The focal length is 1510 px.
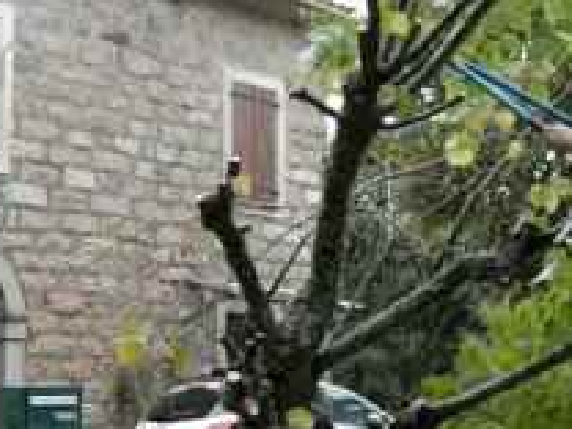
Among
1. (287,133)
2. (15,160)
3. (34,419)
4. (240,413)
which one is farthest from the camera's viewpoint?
(287,133)

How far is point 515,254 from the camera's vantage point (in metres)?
3.37

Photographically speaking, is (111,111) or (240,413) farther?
(111,111)

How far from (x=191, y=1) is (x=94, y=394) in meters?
4.06

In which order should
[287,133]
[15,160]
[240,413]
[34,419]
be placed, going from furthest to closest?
[287,133], [15,160], [34,419], [240,413]

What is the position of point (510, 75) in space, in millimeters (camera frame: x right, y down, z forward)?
(633, -393, 4226)

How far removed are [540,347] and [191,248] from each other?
1135 centimetres

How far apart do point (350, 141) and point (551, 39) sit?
888 millimetres

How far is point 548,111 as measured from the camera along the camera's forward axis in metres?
3.78

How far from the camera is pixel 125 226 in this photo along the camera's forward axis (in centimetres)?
1437

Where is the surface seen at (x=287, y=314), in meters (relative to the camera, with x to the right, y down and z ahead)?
(0.01, 0.25, 3.76)

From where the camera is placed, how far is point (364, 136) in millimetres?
3369

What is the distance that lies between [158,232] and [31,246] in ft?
4.77

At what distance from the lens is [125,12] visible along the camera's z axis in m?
14.7

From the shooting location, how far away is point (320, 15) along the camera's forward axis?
4415 millimetres

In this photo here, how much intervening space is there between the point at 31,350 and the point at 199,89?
327 cm

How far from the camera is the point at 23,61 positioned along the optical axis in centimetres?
1380

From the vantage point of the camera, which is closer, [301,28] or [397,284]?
[397,284]

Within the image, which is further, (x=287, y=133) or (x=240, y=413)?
(x=287, y=133)

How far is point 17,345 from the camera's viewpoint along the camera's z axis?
13.4 metres

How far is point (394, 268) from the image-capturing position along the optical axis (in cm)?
1052

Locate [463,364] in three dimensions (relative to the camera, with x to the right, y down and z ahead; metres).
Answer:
(0.42, 0.35, 3.54)

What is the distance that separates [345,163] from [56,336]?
10533 millimetres
